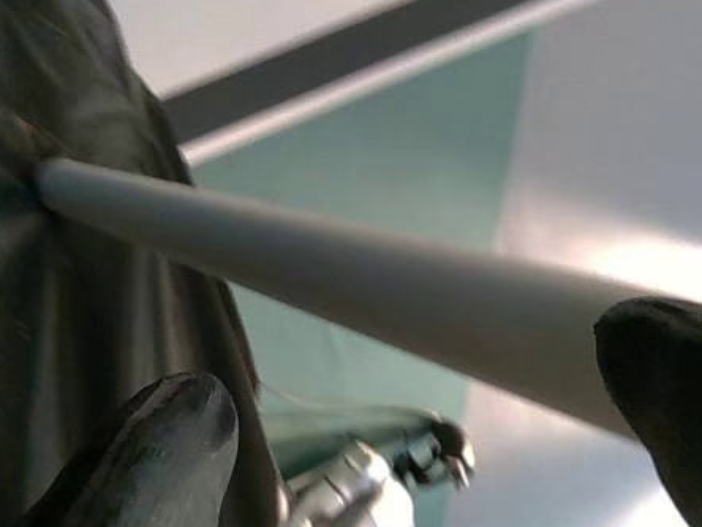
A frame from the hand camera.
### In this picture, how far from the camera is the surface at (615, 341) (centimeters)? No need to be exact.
10 centimeters

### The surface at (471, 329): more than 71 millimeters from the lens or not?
yes

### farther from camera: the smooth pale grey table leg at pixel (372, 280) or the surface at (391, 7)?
the surface at (391, 7)

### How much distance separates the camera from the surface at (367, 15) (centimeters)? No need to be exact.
75 centimeters

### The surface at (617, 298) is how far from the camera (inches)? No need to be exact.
4 inches

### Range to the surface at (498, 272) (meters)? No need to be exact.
0.13 meters

